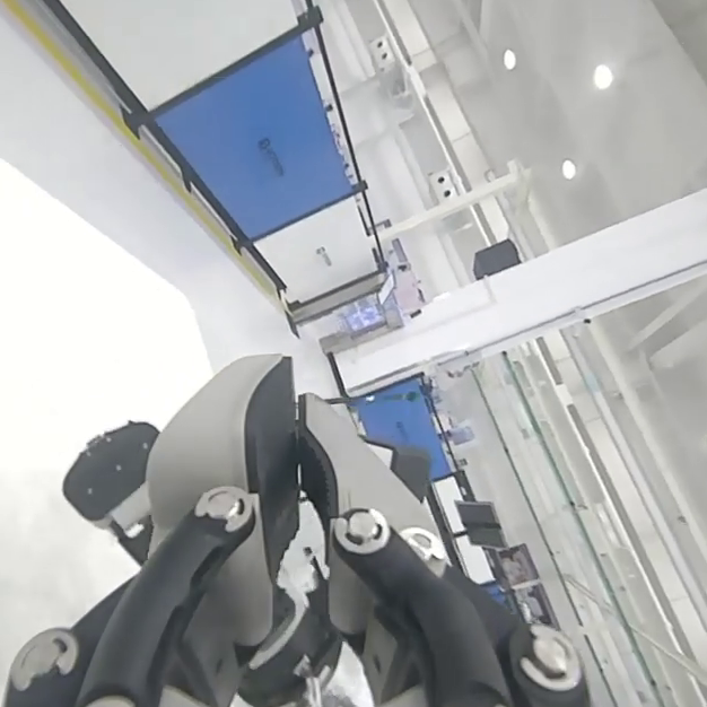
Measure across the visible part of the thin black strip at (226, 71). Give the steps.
True span ≈ 78.6 cm
Endpoints: (148, 121), (319, 13)
Span in pixels = √((319 − 148)² + (121 − 13)²) = 202 px
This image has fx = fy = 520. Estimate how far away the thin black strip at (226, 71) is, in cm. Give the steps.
Distance from the camera = focal length × true span / span in pixels = 520 × 78.6 / 202 = 202.3 cm
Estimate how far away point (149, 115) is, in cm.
212.8
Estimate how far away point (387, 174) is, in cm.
458.0
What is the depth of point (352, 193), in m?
2.756
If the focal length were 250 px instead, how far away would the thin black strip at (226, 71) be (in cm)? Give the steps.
Distance from the camera = focal length × true span / span in pixels = 250 × 78.6 / 202 = 97.3 cm
